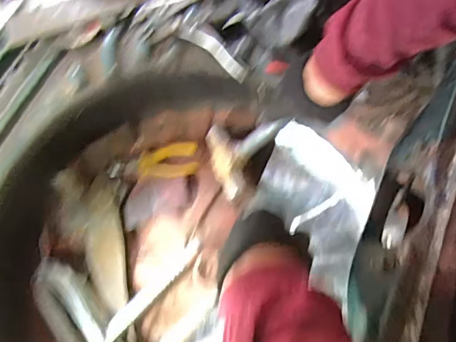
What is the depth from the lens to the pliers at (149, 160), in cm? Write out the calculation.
Edge pixels: (108, 169), (200, 163)
True size across the line of sight ≈ 16.6 cm
Apparent size = sqrt((200 - 108)^2 + (169 - 163)^2) = 92 px
Focal length ≈ 420 px
Distance from the camera = focal length * true size / apparent size = 420 * 16.6 / 92 = 75.8 cm
